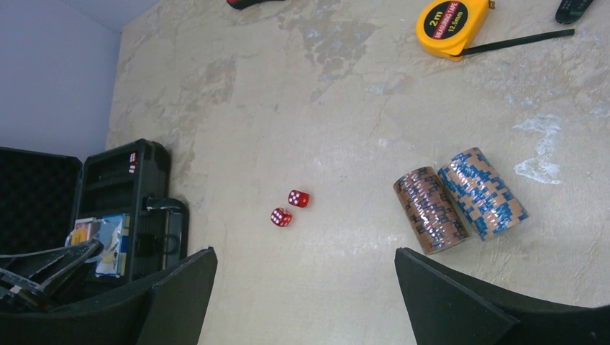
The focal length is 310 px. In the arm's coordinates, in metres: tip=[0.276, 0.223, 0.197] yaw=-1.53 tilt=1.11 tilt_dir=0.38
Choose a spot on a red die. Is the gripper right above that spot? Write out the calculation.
Red die: pixel (280, 215)
Where the gripper would land: (417, 257)
Error right in the picture ≈ -0.147 m
Error up in the picture ≈ 0.050 m
Picture right, in the arm's axes = (cos(yaw), sin(yaw)) = (cos(-1.53), sin(-1.53)) = (0.041, -0.999)
Picture up, in the arm's axes = (-sin(yaw), cos(yaw)) = (0.999, 0.041)
Move = error right * picture right + error up * picture up = -0.147 * (0.041, -0.999) + 0.050 * (0.999, 0.041) = (0.044, 0.149) m
Goal = tip + move = (0.276, 0.223) + (0.044, 0.149) = (0.320, 0.372) m
Distance to move = sqrt(0.044^2 + 0.149^2) = 0.155 m
Lined up (within 0.02 m)? 0.155 >= 0.02, so no
